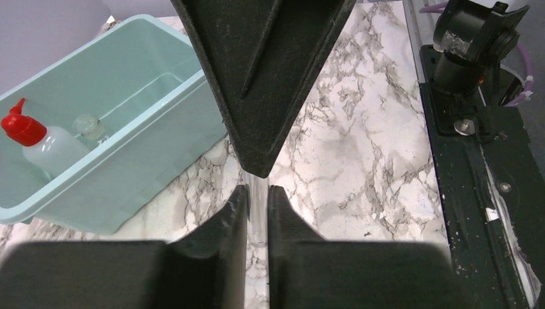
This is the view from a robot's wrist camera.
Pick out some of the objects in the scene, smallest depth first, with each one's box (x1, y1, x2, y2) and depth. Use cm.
1. white bottle with red cap: [1, 98, 89, 177]; 36.6 cm
2. small clear glass bottle: [73, 115, 109, 149]; 39.4 cm
3. light green plastic bin: [0, 15, 226, 234]; 49.3 cm

